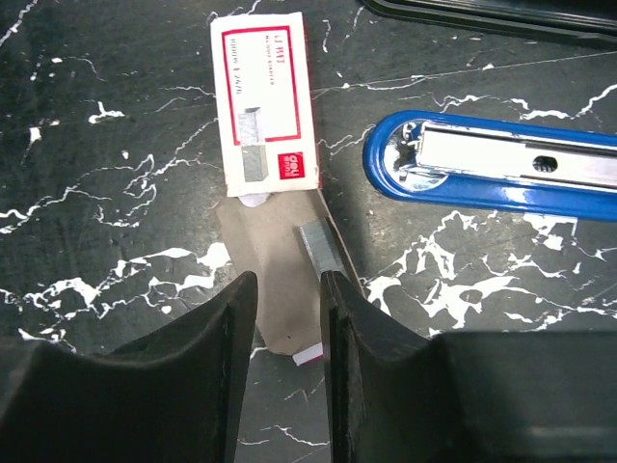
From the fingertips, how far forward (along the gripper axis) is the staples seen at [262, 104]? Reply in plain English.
Depth-wise, along the approach, the staples seen at [262, 104] lies in front of the fingers by 5.0 centimeters.
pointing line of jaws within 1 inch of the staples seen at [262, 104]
No
